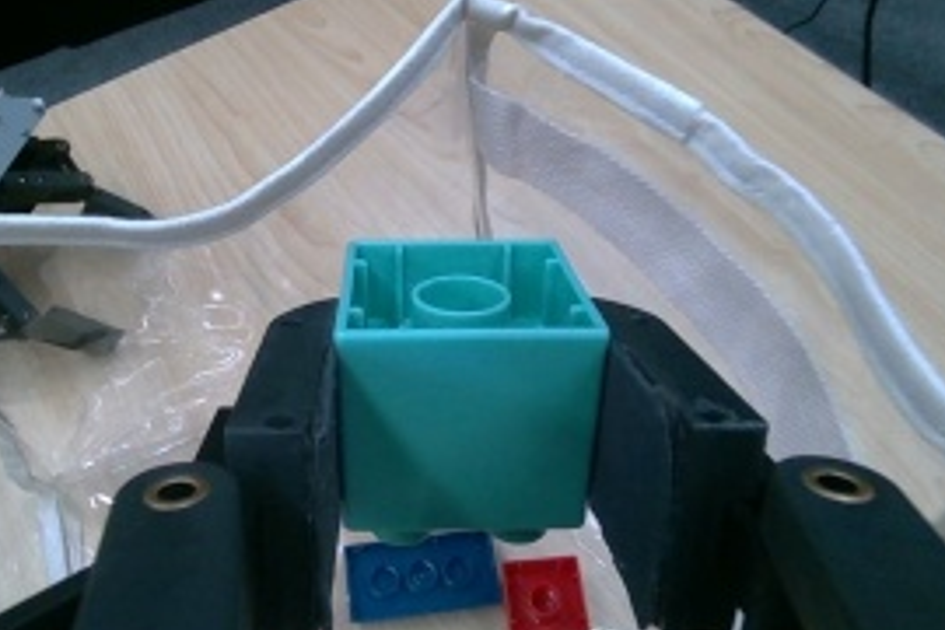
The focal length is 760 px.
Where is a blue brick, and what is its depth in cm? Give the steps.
Pixel: (418, 572)
Opposite edges: (347, 586), (493, 570)
Apparent span = √((493 − 347)² + (586 − 570)²) = 147 px
Actual span ≈ 6.2 cm
Depth = focal length × actual span ÷ apparent span = 760 × 6.2 ÷ 147 = 32.1 cm
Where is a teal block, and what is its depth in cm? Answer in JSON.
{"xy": [470, 393], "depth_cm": 9.1}
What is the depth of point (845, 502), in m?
0.065
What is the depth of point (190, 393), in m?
0.393
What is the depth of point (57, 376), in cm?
40.4
